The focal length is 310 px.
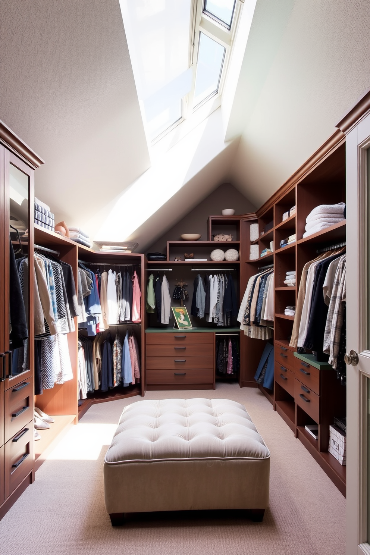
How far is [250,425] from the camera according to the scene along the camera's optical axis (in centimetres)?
199

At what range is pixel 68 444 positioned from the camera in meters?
2.58

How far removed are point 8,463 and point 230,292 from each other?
3.10 metres

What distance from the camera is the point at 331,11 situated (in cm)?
161

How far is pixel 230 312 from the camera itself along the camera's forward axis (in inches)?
169

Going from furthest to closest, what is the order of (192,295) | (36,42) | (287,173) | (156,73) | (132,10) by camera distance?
(192,295) > (287,173) > (156,73) > (132,10) > (36,42)

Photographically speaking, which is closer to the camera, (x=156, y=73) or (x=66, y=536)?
(x=66, y=536)

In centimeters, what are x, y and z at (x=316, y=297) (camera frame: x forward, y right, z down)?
(221, 93, 14)

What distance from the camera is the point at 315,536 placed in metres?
1.60

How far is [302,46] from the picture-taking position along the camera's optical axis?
76.4 inches

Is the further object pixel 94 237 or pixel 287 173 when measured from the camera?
pixel 94 237

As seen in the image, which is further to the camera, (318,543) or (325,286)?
(325,286)

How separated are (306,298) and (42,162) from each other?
6.93ft

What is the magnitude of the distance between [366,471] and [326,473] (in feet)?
3.46

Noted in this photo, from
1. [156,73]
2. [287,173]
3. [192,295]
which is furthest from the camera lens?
[192,295]

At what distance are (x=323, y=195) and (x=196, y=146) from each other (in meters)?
1.45

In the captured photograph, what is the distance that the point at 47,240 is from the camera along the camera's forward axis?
258 cm

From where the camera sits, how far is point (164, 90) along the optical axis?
109 inches

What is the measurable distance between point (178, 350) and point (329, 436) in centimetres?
203

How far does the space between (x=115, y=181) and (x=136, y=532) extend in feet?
8.79

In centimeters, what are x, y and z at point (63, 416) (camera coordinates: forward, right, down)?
(291, -114, 130)

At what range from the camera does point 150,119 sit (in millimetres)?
2861

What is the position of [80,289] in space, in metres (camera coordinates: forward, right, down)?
(3.06, -1.03, 0.12)
